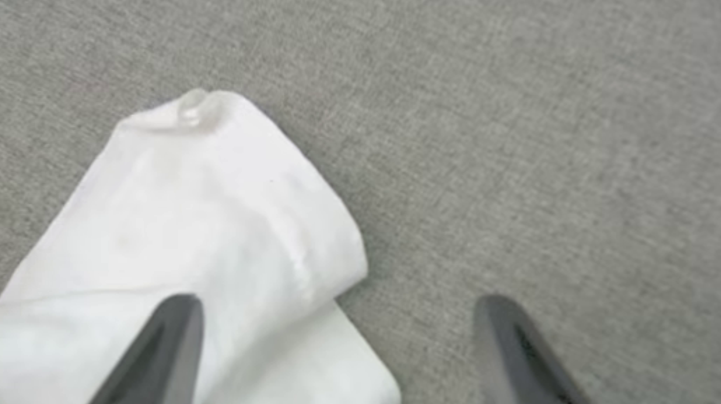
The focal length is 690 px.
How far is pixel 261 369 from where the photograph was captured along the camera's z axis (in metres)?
0.147

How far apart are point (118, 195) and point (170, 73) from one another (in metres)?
0.042

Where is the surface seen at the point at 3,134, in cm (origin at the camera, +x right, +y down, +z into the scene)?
(-9.8, -1.9, 18.5)

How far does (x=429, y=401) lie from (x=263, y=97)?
0.292 feet

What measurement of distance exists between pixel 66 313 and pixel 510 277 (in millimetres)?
100

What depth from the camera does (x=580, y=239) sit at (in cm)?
16.4

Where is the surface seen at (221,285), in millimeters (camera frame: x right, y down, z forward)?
(-30, 18, 146)

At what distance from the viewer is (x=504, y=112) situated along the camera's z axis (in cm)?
17.7

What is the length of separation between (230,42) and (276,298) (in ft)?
0.259

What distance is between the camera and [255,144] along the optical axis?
165 millimetres

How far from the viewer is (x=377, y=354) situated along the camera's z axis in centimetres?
15.8

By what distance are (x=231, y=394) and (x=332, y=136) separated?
2.78 inches

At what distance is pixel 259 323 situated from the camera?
144 millimetres

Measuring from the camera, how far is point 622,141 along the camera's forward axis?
172 mm

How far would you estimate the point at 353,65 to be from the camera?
184 millimetres

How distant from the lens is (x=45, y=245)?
16.3 cm

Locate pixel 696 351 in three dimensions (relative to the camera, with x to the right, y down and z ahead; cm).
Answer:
(7.5, 3.4, 15.4)

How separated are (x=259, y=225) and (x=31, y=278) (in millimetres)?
58
